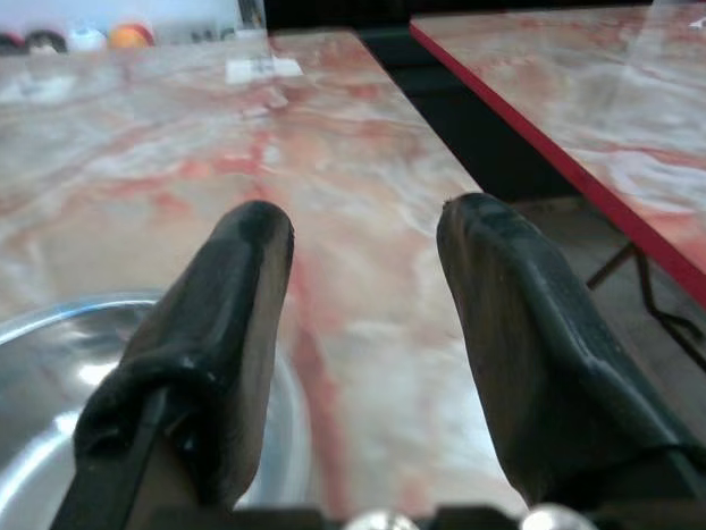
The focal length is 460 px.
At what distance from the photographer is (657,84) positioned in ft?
1.57

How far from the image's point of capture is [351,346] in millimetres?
213

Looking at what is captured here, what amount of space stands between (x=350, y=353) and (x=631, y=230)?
222 millimetres

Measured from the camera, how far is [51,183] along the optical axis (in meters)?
0.37

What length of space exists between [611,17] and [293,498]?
965 mm

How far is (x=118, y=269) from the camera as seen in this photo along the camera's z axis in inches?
10.39

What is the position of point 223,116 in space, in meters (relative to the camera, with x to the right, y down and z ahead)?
(-0.137, -0.157, 0.477)

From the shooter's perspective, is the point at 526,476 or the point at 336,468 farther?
the point at 336,468

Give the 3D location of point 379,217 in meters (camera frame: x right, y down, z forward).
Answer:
(0.018, -0.032, 0.302)

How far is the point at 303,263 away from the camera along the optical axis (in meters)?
0.26

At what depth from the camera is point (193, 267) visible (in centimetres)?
6.9

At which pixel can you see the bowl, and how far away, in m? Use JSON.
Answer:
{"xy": [35, 447], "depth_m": 0.164}

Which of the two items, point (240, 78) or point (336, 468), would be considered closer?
point (336, 468)

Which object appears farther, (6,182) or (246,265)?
(6,182)

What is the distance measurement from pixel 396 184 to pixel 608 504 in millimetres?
296

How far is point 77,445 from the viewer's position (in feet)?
0.20

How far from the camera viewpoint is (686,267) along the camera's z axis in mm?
265

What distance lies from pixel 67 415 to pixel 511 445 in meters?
0.17
